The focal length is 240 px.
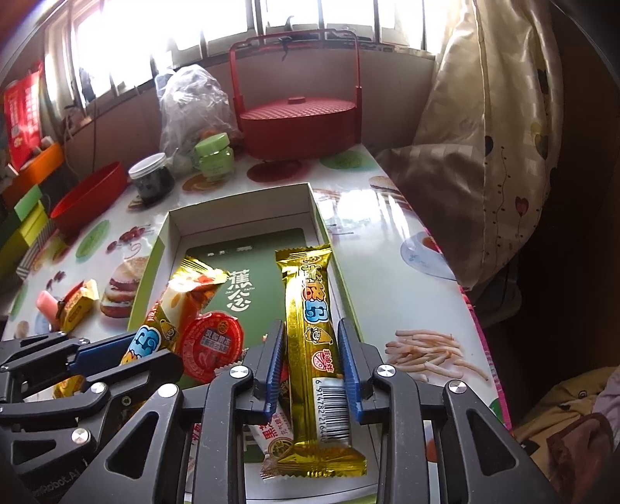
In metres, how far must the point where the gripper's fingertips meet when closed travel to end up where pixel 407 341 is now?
0.067

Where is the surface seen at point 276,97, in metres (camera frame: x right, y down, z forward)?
(-0.074, -0.379, 0.446)

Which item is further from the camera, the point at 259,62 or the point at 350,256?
the point at 259,62

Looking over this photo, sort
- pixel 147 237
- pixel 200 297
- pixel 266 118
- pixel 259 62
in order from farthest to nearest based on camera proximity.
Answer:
pixel 259 62 → pixel 266 118 → pixel 147 237 → pixel 200 297

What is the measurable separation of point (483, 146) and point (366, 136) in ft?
0.969

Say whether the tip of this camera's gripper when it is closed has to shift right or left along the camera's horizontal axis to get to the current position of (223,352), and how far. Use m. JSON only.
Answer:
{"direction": "left", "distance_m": 0.049}

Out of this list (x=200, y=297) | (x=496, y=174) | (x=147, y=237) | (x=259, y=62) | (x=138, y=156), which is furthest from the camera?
(x=138, y=156)

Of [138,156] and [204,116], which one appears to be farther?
[138,156]

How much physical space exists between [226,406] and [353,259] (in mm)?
158

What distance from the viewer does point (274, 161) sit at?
35.6 cm

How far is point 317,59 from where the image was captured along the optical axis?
396 mm

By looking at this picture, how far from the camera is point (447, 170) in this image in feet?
1.372

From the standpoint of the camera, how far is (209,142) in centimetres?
29.2

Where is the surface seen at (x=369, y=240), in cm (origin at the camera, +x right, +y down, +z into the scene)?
(5.4, -2.1, 21.1)

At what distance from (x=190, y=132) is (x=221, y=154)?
0.120 m

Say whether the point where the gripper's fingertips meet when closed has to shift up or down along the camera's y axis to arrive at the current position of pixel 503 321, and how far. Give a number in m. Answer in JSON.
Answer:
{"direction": "down", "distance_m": 0.143}

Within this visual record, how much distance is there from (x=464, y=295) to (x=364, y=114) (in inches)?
20.46

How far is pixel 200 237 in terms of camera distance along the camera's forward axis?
0.230 meters

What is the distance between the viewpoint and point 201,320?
120mm

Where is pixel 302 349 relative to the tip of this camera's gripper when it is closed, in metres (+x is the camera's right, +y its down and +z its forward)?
(-0.004, 0.002, -0.028)

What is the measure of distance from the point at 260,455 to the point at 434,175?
0.543m

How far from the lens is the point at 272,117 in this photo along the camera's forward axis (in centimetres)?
31.2

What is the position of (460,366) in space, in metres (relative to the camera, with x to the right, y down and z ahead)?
(0.100, 0.068, 0.124)

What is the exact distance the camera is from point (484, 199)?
14.96 inches

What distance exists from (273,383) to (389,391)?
0.135 feet

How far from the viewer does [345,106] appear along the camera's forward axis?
1.120 feet

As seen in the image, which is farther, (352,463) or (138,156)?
(138,156)
